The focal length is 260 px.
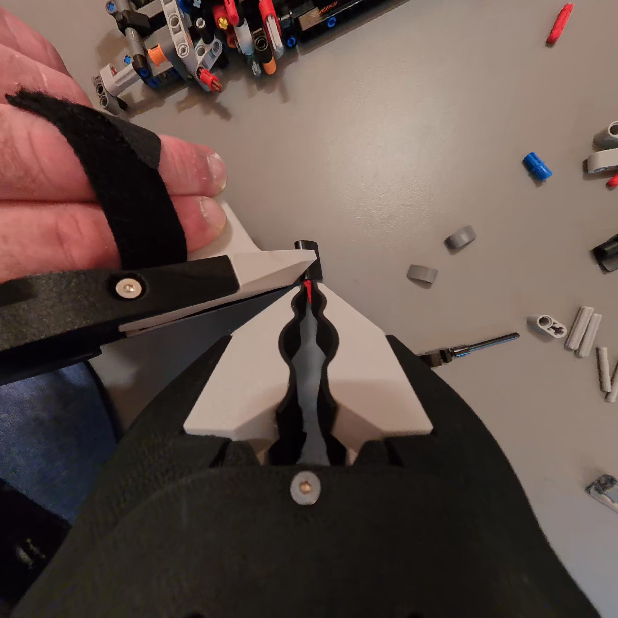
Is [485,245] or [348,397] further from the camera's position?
[485,245]

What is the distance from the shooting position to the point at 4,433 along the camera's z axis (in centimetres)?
14.6

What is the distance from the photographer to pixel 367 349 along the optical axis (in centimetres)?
8.8

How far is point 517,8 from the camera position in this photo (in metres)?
0.133

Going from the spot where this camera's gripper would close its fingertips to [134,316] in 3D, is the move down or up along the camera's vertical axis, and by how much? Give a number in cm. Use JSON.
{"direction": "down", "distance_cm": 1.7}

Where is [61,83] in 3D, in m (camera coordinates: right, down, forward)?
(-0.075, -0.068, 0.079)

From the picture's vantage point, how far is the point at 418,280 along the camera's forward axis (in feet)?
0.502

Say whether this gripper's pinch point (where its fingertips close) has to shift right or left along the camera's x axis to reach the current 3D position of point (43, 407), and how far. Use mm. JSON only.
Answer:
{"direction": "left", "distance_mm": 166}

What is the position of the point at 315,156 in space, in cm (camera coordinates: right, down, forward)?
(0.4, -9.3, 15.8)

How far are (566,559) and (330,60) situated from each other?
1.052ft

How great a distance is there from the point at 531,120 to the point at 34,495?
0.341 meters

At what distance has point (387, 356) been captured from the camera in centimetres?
8.5

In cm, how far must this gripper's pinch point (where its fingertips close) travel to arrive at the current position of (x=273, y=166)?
7.9

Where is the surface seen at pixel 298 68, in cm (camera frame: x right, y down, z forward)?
(-0.6, -14.4, 15.6)

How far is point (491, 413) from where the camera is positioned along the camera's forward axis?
151 millimetres

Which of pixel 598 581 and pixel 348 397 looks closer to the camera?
pixel 348 397

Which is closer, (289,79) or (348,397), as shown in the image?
(348,397)

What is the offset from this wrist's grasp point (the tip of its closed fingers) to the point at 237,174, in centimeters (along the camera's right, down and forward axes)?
(-4.7, -7.2, 1.6)

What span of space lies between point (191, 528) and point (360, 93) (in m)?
0.201

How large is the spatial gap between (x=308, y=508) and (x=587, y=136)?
8.16 inches

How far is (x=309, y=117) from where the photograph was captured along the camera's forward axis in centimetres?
15.7

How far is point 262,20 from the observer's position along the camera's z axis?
0.438 ft

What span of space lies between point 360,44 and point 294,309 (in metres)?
0.161

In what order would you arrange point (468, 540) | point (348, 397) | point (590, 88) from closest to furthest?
point (468, 540)
point (348, 397)
point (590, 88)

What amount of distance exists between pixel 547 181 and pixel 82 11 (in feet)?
1.035

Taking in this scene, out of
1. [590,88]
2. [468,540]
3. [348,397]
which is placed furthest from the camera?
[590,88]

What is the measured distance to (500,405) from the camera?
0.150 metres
